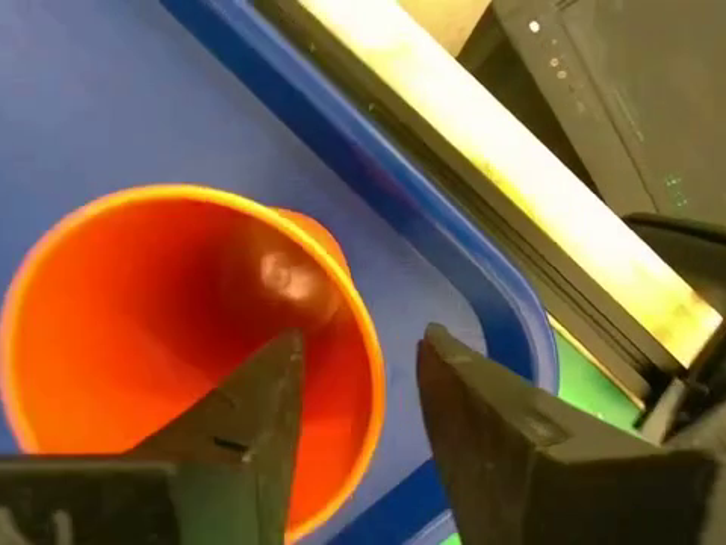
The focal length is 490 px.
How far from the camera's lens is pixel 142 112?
190mm

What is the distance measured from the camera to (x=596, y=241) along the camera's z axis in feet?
0.595

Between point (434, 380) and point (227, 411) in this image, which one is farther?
point (434, 380)

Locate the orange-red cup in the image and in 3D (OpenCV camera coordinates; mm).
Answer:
(177, 348), at (-56, 23, 144)

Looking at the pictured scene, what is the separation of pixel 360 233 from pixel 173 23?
0.363 feet

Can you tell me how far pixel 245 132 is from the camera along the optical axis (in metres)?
0.190

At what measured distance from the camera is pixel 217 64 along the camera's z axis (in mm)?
187

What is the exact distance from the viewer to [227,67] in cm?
18.6

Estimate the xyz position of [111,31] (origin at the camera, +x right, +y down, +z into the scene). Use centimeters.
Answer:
(-10.0, -9.6, 18.5)

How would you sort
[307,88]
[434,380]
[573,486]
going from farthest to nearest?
[307,88]
[434,380]
[573,486]

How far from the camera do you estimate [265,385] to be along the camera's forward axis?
0.244ft

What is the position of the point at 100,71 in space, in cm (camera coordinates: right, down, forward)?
(-10.6, -8.1, 18.8)

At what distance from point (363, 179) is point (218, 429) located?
0.133 metres

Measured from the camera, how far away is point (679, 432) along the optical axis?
0.571ft

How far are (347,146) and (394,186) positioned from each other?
0.072 ft

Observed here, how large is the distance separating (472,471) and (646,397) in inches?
5.86

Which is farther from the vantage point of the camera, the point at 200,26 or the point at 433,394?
the point at 200,26

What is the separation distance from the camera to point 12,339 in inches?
3.35
